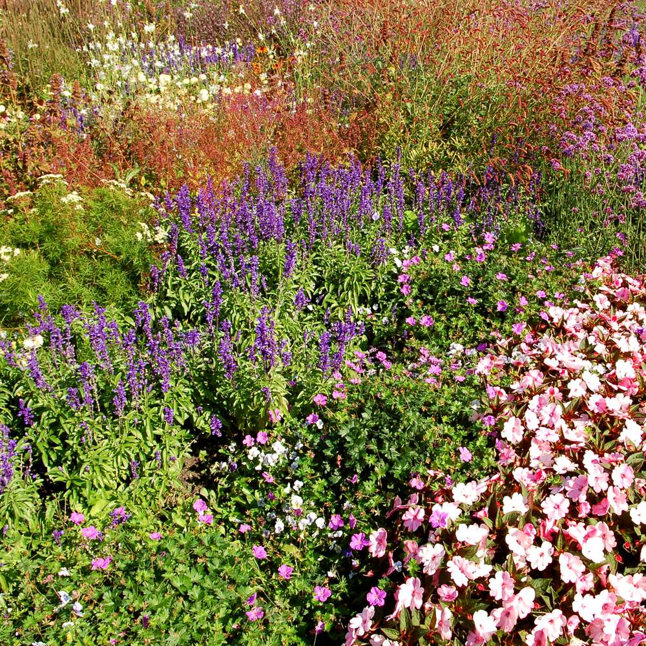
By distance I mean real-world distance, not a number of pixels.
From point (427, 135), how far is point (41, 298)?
12.5 feet

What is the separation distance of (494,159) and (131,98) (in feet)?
13.6

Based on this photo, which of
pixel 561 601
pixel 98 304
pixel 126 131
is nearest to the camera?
pixel 561 601

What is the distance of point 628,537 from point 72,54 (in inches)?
359

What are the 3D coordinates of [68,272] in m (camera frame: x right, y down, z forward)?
(-1.77, -0.35, 4.29)

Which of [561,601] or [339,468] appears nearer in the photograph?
[561,601]

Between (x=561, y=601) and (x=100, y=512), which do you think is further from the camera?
(x=100, y=512)

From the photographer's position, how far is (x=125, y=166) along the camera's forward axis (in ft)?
18.6

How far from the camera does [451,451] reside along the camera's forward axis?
288cm

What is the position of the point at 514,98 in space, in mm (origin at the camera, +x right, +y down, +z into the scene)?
(1722, -2019, 5527)

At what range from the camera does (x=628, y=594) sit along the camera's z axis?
7.66ft

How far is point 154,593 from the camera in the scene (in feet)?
8.02

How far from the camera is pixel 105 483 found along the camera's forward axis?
3.08 m

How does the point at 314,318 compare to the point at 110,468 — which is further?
the point at 314,318

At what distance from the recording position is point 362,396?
323 centimetres

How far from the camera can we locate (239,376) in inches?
134

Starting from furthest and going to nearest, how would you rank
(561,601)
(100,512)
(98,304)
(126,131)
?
1. (126,131)
2. (98,304)
3. (100,512)
4. (561,601)

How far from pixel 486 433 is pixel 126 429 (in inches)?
71.0

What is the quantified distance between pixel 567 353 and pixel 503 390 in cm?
48

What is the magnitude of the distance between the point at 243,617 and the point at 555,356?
7.03 feet

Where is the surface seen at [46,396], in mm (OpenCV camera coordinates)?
(-1401, 375, 3119)

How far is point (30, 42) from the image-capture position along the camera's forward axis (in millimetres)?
8461

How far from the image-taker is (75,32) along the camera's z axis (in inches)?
371
